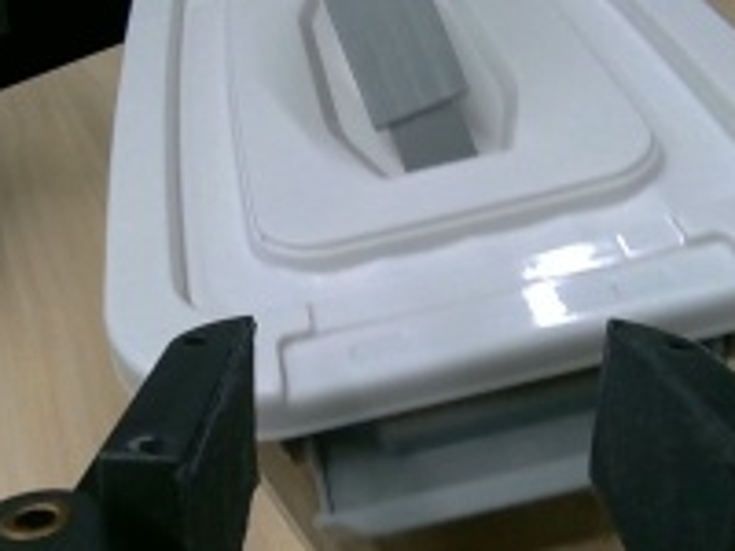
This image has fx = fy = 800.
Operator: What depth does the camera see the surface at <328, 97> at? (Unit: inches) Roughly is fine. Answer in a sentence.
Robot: The distance from the camera to the surface at <328, 97> is 9 in.
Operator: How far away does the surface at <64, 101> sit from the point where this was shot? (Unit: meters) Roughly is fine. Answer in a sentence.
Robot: The surface at <64, 101> sits 0.54 m from the camera.
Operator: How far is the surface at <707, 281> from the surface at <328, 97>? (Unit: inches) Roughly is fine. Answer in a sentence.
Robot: The 3D distance between the surface at <707, 281> and the surface at <328, 97> comes to 5 in.
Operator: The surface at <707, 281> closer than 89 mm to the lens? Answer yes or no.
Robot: No
